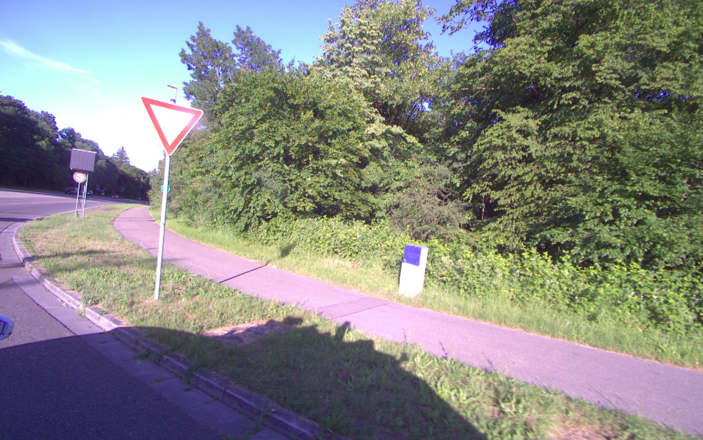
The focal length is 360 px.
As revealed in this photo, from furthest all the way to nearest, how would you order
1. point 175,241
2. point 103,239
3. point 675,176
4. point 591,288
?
point 175,241, point 103,239, point 675,176, point 591,288

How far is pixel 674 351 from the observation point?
5.48 m

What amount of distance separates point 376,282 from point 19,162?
94.4m

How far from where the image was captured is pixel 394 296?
25.3ft

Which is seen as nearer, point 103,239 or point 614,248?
point 614,248

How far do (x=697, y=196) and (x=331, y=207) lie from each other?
11764 millimetres

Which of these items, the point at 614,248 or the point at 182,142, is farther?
the point at 614,248

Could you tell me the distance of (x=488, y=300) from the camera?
778 centimetres

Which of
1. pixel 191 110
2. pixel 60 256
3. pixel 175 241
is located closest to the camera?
pixel 191 110

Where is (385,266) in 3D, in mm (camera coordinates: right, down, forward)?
(867, 950, 9708)

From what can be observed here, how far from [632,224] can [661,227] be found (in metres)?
0.71

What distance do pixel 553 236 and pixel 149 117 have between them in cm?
997

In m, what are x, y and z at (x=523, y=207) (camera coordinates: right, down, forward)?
(5.96, -0.75, 12.62)

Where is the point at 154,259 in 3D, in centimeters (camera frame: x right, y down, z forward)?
(-489, 70, 891)

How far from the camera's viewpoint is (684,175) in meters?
8.54

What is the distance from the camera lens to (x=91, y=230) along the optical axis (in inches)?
550

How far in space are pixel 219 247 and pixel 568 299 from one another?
10857 mm

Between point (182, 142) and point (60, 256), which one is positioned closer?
point (182, 142)

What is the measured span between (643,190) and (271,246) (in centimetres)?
1125

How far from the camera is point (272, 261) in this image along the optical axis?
10.6 metres

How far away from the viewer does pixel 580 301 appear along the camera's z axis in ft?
23.6

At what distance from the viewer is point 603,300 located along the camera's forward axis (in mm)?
7079

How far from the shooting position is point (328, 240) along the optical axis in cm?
1160
